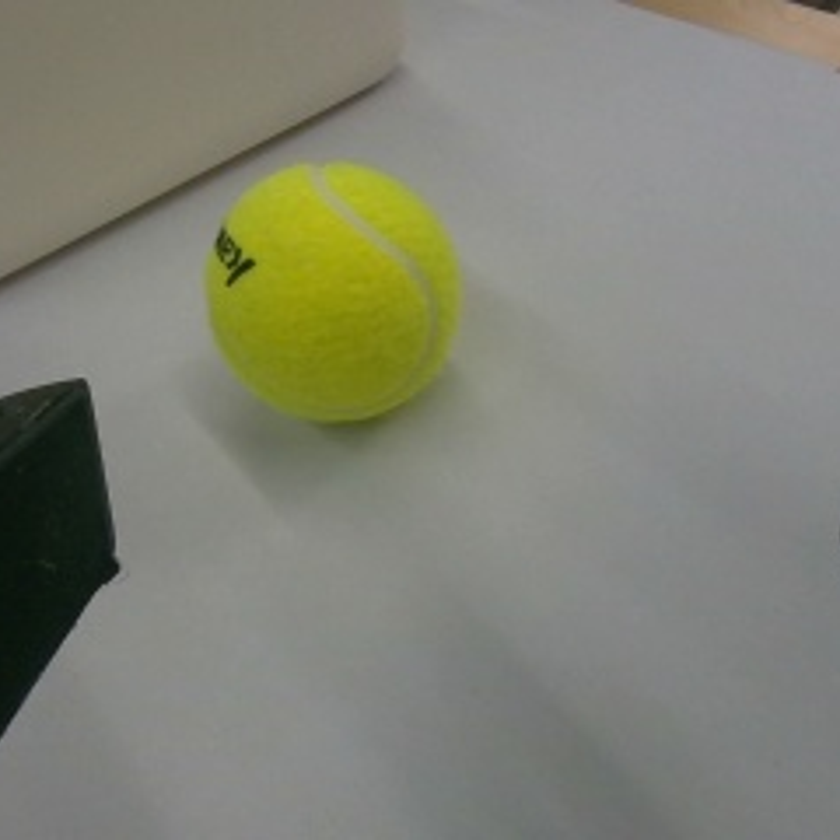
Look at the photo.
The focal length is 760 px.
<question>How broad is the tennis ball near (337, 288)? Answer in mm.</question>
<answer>61 mm</answer>
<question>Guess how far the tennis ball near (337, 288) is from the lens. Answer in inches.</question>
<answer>6.8 in</answer>
